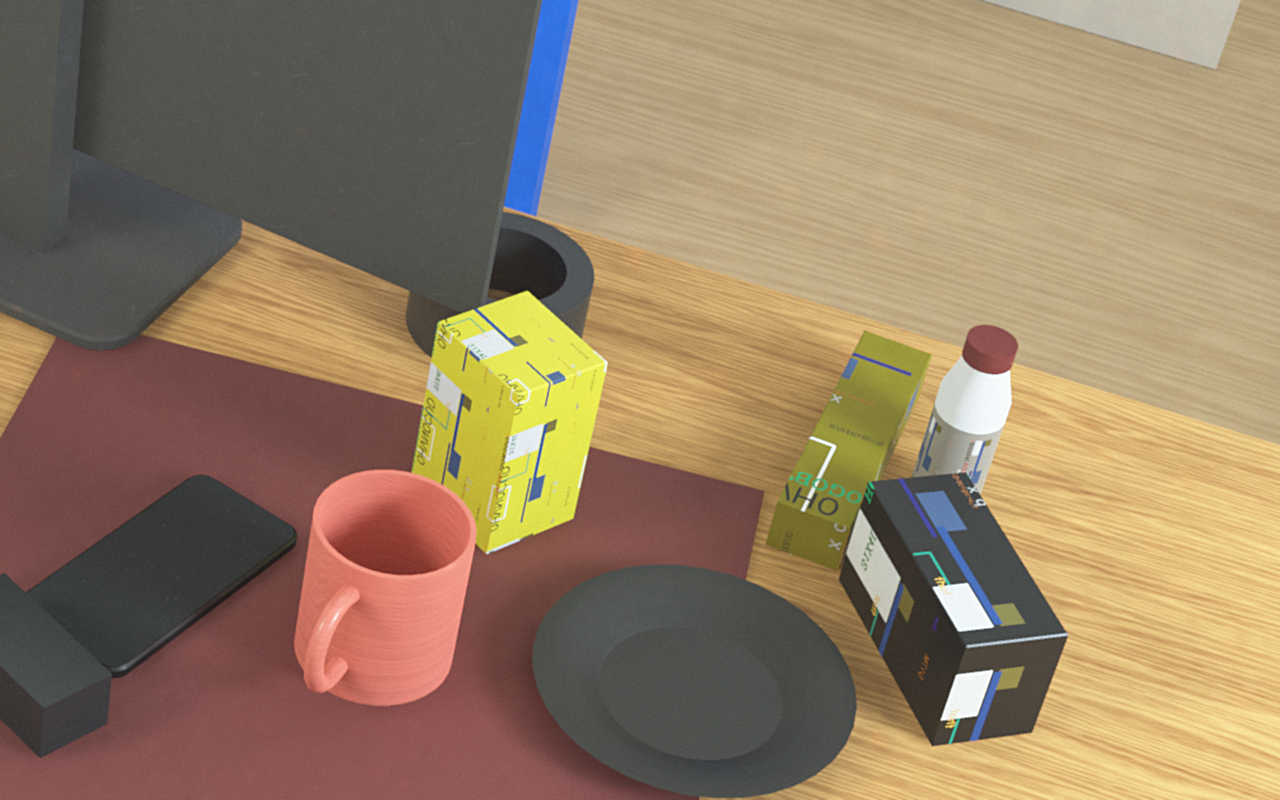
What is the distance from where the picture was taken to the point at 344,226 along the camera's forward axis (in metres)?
1.702

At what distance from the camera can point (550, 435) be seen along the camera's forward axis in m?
1.622

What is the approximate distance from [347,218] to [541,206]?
5.332 feet

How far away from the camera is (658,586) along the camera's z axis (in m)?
1.637

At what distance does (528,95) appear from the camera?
10.168 ft

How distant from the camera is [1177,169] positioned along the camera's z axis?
3629 millimetres

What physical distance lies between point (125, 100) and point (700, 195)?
1.715m

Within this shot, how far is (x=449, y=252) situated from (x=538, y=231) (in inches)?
5.97

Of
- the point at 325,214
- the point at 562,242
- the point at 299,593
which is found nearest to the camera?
the point at 299,593

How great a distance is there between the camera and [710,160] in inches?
135.98

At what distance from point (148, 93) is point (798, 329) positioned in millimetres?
441

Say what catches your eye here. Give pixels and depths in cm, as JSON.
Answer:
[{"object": "phone", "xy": [162, 571], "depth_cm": 158.0}]

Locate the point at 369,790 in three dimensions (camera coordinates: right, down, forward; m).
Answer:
(-0.138, 0.199, 1.495)

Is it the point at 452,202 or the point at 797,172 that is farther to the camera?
the point at 797,172

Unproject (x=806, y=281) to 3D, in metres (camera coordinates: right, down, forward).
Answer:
(0.187, -0.133, 3.298)

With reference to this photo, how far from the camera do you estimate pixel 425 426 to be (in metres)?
1.659

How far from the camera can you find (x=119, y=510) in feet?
5.328

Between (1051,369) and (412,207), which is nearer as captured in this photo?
(412,207)
